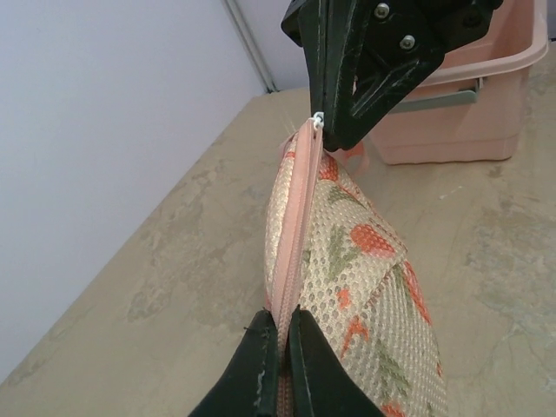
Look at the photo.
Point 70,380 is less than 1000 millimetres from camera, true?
yes
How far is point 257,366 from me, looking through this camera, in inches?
Roughly 2.5 inches.
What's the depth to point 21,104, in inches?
Close to 20.7 inches.
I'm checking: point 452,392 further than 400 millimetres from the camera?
no
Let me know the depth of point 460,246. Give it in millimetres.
Depth: 369 millimetres.
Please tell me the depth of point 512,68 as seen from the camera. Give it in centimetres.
Maybe 32.1 centimetres.
